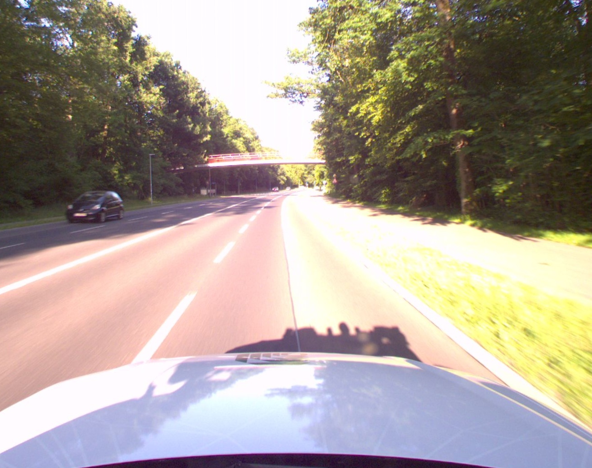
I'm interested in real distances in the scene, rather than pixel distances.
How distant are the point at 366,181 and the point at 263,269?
108 ft

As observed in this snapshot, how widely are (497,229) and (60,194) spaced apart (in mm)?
32041

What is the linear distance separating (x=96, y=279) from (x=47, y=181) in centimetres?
3159

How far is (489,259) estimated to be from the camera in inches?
357

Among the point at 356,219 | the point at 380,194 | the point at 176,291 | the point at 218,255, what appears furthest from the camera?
the point at 380,194

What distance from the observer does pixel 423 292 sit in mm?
6442

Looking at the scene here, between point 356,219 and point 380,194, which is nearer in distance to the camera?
point 356,219

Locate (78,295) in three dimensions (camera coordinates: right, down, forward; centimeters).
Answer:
(-308, 85, 612)

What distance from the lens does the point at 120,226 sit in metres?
16.8

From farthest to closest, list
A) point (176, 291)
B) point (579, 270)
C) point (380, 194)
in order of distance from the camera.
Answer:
point (380, 194) → point (579, 270) → point (176, 291)

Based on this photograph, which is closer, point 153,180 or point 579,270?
point 579,270

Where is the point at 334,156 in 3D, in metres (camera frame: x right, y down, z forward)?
(3.77, -7.86, 44.85)

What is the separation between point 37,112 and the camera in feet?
77.2

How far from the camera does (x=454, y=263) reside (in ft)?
26.9

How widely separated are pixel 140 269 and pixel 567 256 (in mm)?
8251

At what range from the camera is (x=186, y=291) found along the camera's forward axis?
21.3 ft

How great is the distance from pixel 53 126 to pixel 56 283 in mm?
19063

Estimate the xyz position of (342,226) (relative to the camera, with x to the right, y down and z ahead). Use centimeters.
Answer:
(165, -34, 1642)

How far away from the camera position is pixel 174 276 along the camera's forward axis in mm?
7439

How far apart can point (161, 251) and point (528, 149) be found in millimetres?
11392

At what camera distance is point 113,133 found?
154ft

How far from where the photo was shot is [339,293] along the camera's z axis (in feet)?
20.8

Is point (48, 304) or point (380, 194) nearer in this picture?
point (48, 304)
